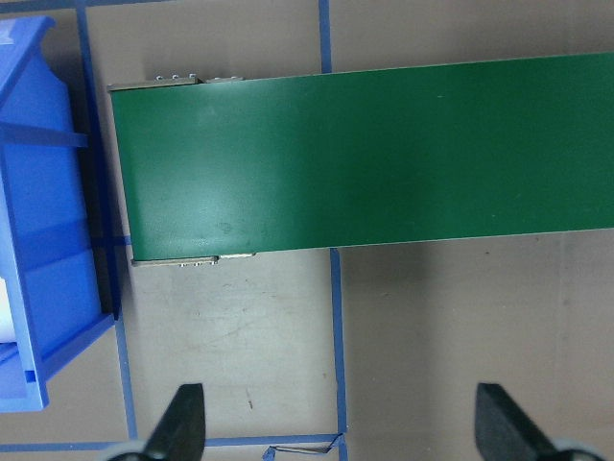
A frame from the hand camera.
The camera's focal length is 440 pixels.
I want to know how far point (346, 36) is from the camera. 43.8 cm from the camera.
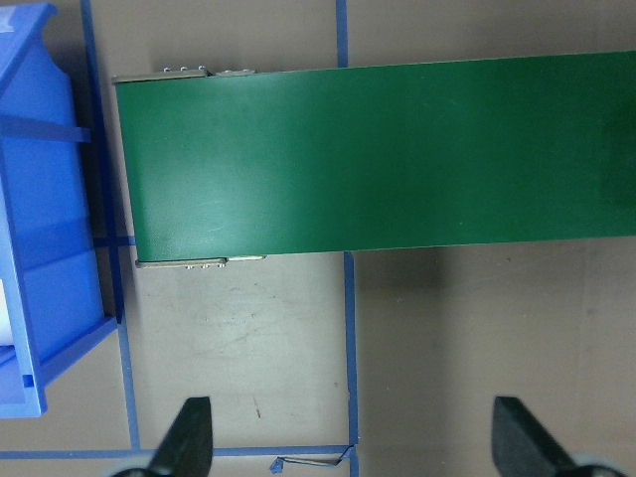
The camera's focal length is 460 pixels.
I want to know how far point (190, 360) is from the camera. 49.0 cm from the camera.
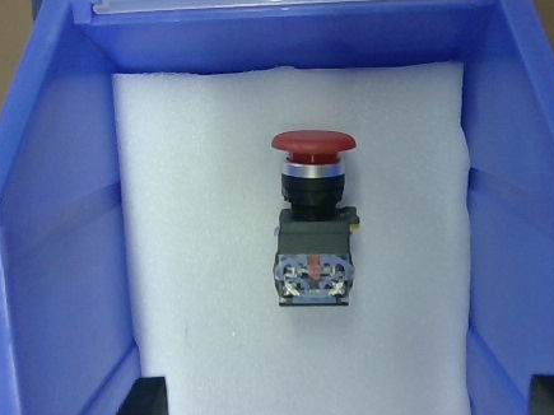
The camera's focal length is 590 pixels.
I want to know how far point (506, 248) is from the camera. 24.1 cm from the camera.
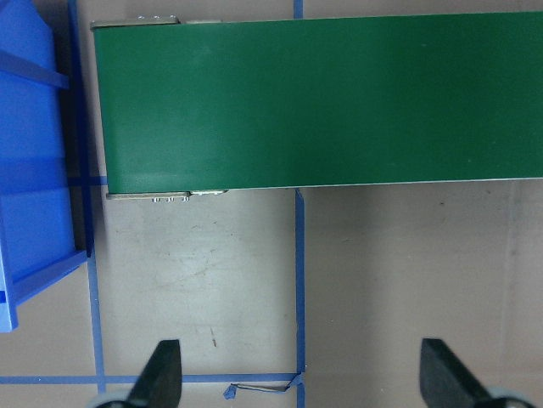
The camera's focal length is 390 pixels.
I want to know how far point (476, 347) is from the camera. 46.6 cm from the camera.
